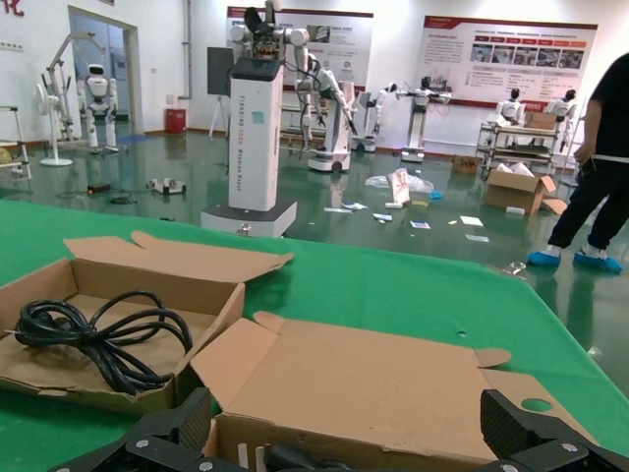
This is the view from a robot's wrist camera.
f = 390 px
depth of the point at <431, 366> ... 0.42 meters
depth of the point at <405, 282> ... 0.66 meters
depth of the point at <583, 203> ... 2.53 meters
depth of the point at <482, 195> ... 5.03 meters
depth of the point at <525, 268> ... 2.80 meters
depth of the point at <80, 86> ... 5.27 meters
